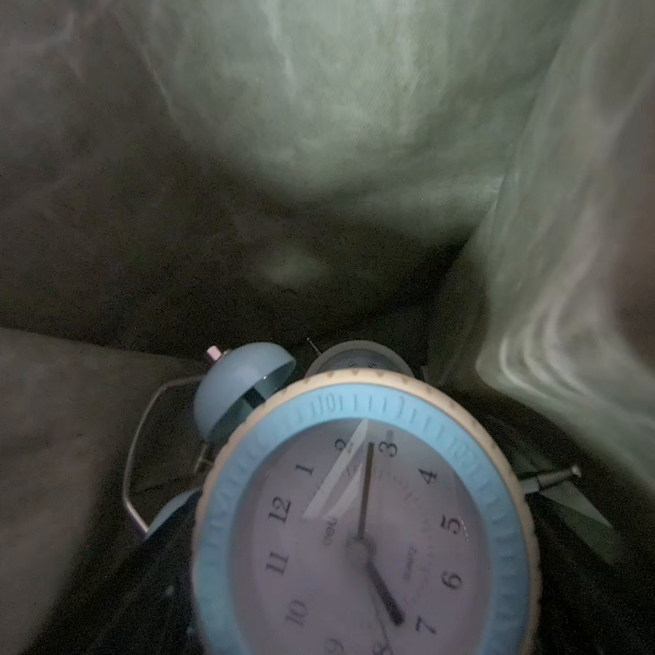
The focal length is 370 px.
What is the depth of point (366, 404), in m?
0.09
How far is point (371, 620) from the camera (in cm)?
8.3
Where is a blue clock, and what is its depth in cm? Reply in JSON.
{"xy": [366, 540], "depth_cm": 8.6}
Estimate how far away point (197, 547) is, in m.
0.08
